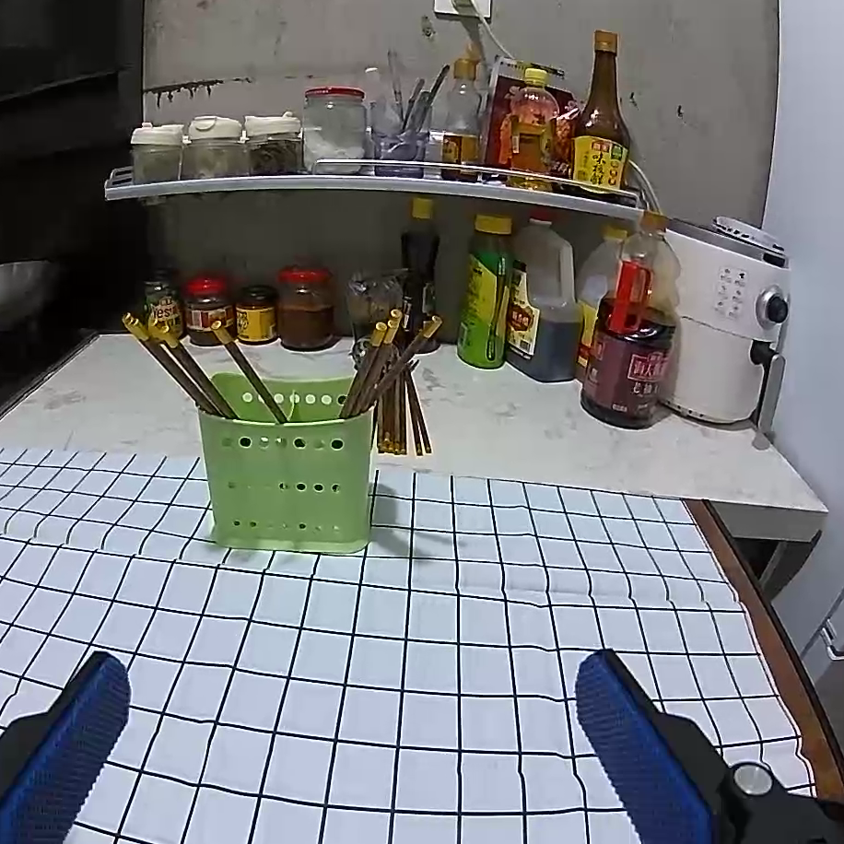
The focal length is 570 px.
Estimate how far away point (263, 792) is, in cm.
30.9
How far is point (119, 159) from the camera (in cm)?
76.8
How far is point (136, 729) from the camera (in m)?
0.338
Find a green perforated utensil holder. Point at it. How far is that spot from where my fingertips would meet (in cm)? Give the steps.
Where the fingertips would meet: at (354, 658), depth ≈ 12.9 cm
Green perforated utensil holder: at (288, 484), depth ≈ 45.7 cm
Ahead = object depth - fingertip depth = 45.7 - 12.9 = 32.8 cm
Right of the fingertips ≈ -5.0 cm
Down from the fingertips ≈ -5.0 cm
Distance = √(ahead² + right² + down²) = √(32.8² + (-5.0)² + (-5.0)²) = 33.6 cm
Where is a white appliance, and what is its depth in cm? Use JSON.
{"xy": [734, 285], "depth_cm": 61.0}
